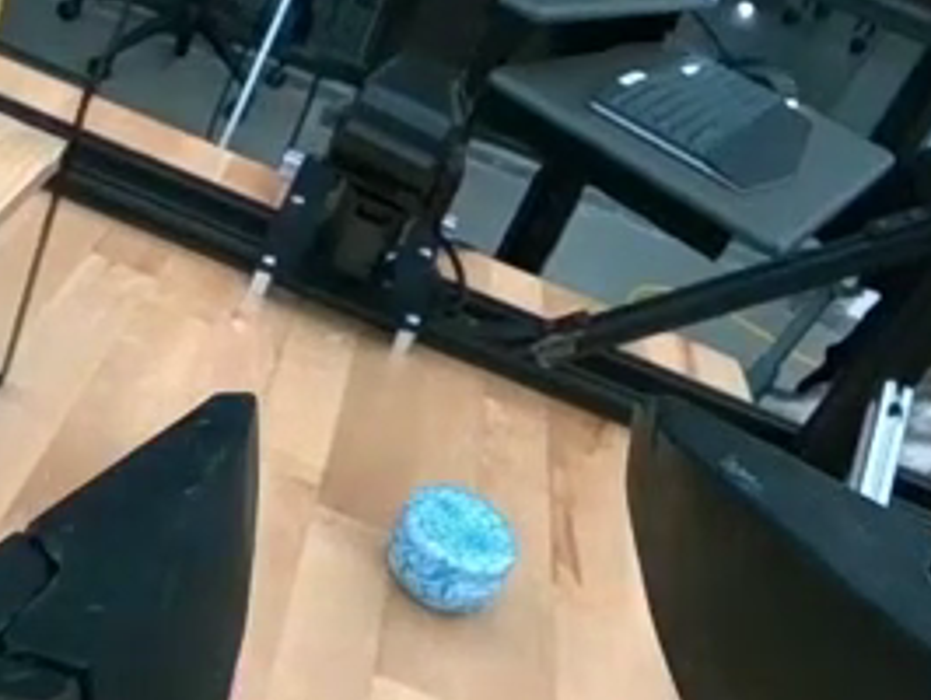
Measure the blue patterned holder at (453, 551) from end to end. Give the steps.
True span ≈ 6.4 cm
Endpoints: (424, 605), (479, 495)
Apparent span = √((479 - 424)² + (605 - 495)²) = 123 px
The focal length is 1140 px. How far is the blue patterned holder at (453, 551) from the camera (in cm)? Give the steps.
Depth = focal length · true span / apparent span = 1140 · 6.4 / 123 = 59.3 cm
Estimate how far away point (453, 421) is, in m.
0.734
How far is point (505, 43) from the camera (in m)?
1.210
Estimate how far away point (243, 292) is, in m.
0.777
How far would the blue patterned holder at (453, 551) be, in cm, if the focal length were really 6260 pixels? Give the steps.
Depth = focal length · true span / apparent span = 6260 · 6.4 / 123 = 325.7 cm
